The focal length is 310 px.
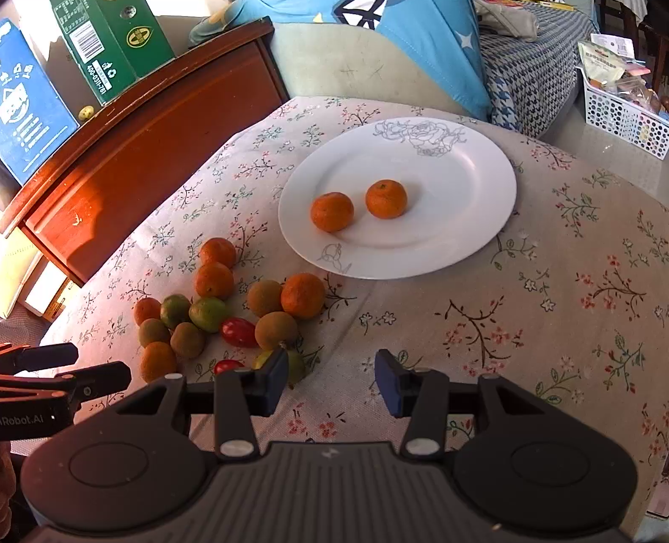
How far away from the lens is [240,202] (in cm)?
33.3

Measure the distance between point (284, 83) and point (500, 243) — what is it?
1.472 feet

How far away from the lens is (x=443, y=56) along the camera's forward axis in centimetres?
25.7

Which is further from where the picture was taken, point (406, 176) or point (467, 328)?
point (406, 176)

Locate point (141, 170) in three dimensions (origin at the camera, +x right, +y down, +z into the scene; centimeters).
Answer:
(-26.8, -14.4, 36.3)

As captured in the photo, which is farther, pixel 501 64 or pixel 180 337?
pixel 501 64

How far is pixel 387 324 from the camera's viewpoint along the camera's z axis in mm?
195

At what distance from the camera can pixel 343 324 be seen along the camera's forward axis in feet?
0.67

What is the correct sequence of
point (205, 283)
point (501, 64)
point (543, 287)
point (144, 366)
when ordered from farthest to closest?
point (501, 64), point (205, 283), point (144, 366), point (543, 287)

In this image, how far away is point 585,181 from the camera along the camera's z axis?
0.669 feet

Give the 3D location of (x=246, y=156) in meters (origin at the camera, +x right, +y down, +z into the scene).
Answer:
(-0.116, -0.153, 0.388)

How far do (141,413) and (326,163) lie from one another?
0.28 meters

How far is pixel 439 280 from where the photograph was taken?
20.2 centimetres

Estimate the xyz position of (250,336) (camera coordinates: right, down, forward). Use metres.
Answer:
(-0.057, 0.044, 0.206)

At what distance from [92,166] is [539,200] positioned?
498 mm

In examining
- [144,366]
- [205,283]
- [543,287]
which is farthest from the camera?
[205,283]

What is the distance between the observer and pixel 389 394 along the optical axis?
100mm

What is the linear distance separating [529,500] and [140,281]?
0.37m

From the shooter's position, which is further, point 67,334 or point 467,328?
point 67,334

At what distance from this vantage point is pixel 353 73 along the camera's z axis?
360mm

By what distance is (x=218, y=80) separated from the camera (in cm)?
37.9

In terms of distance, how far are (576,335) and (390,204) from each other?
0.515ft

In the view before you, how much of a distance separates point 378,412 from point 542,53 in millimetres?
728
